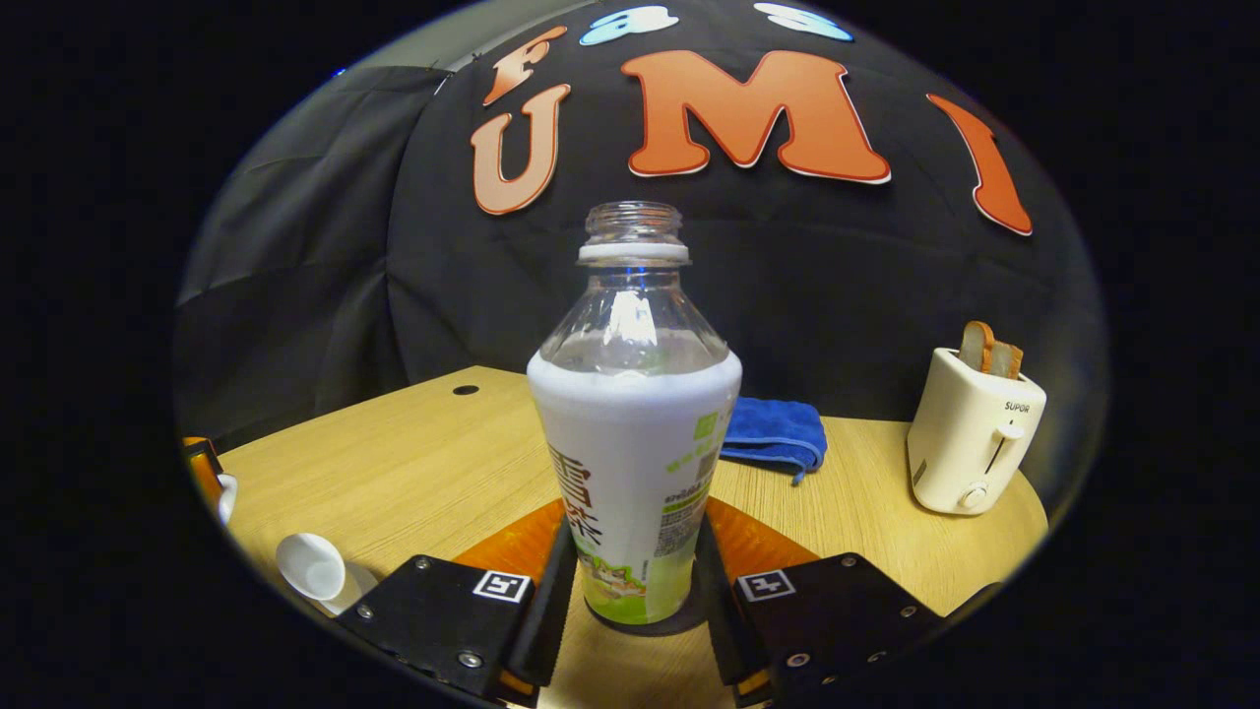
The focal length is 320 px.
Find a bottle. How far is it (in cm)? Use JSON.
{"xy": [636, 370], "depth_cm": 7.3}
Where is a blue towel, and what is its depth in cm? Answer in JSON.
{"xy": [776, 434], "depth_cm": 33.2}
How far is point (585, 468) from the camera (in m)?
0.081
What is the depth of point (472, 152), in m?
0.456
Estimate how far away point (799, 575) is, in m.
0.063
